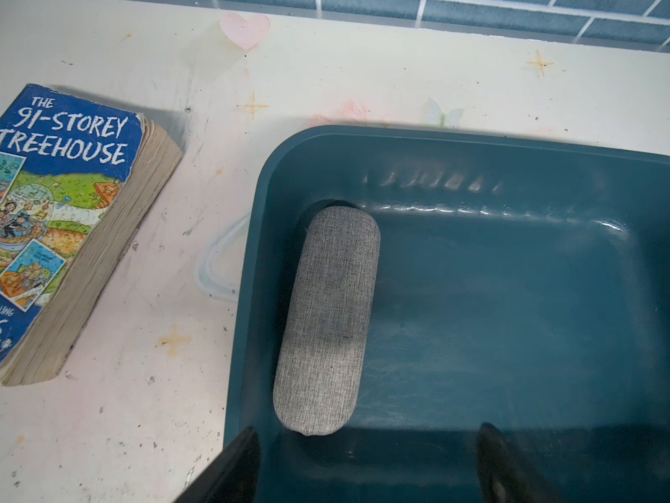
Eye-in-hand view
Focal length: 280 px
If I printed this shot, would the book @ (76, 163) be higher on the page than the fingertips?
Yes

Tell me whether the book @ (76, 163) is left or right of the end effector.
Left

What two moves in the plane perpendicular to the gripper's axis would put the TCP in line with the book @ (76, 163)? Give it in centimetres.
Left 22.7 centimetres and up 5.7 centimetres

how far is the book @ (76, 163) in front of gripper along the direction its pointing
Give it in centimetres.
16.8 centimetres

